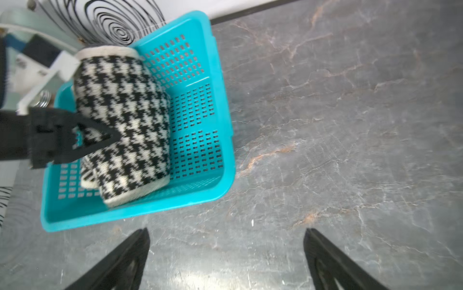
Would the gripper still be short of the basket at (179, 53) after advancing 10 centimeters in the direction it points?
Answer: Yes
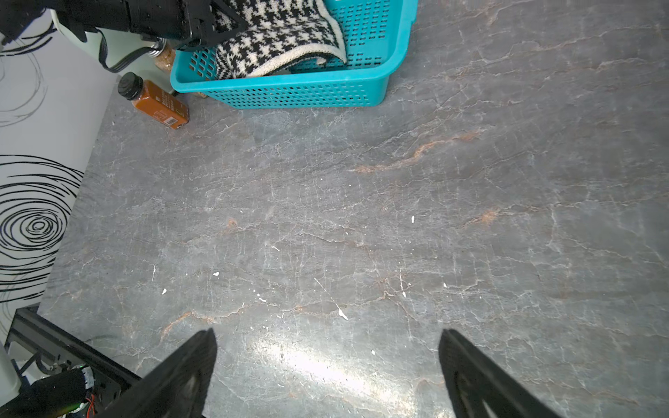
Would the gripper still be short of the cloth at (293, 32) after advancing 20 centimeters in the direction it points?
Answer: Yes
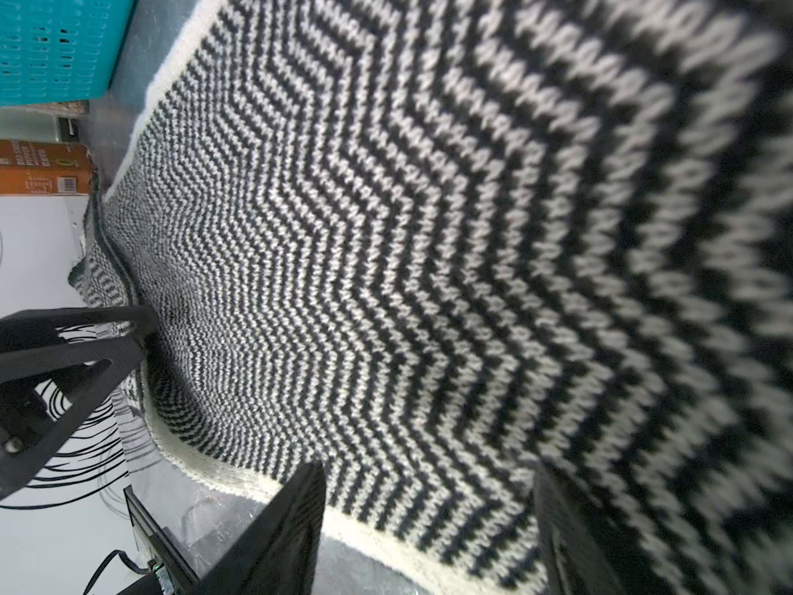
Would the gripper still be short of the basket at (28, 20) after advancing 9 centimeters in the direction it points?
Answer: Yes
